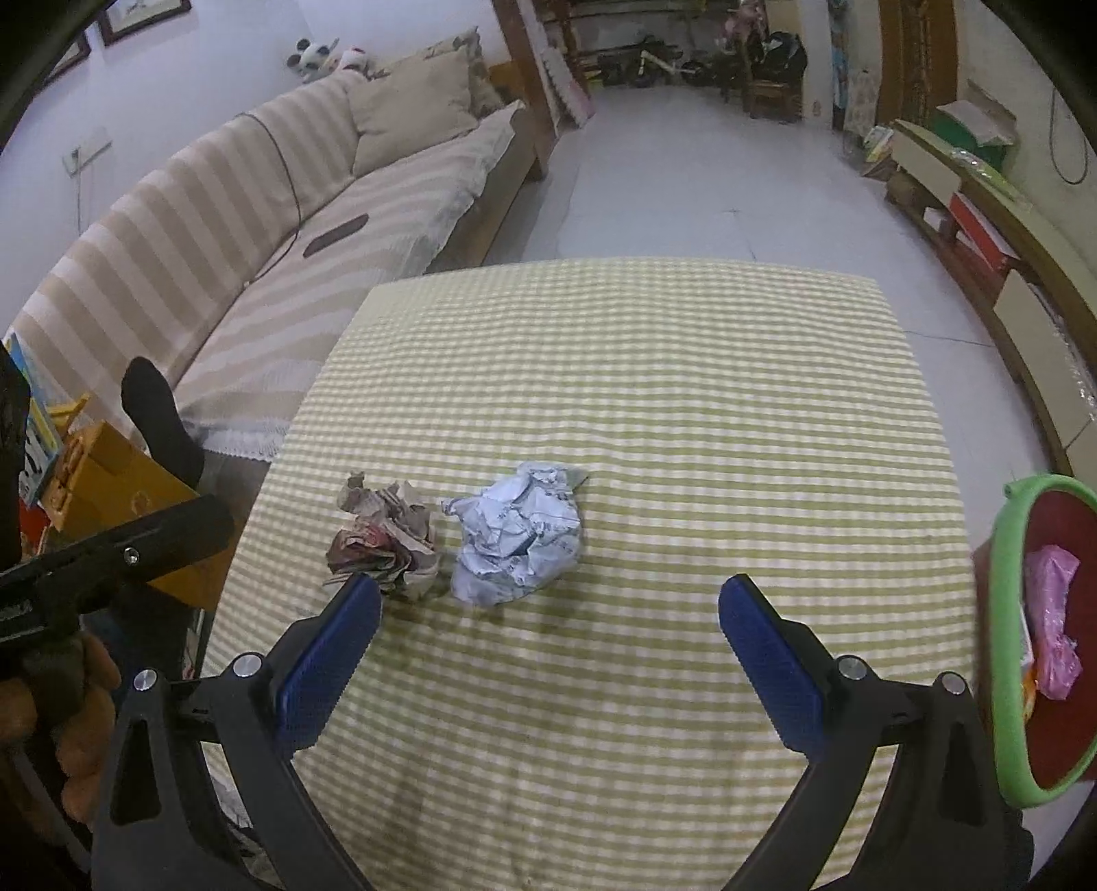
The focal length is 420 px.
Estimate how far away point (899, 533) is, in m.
0.181
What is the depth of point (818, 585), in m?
0.183
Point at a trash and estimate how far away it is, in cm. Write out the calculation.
Location: (520, 527)
Endpoints: (463, 538), (580, 525)
Span in pixels = √((580 - 463)² + (538 - 525)²) = 118 px
True span ≈ 5.4 cm
Depth = focal length · true span / span in pixels = 420 · 5.4 / 118 = 19.2 cm
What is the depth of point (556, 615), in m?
0.209
